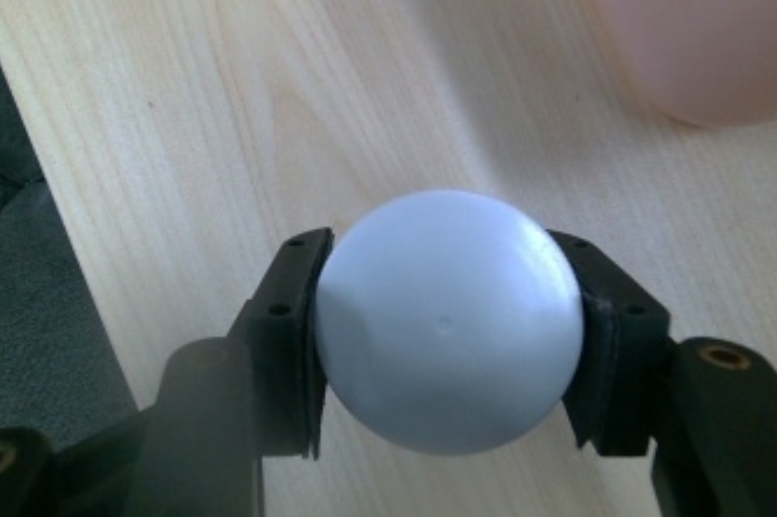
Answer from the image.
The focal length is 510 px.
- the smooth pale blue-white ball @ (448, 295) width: 4 centimetres
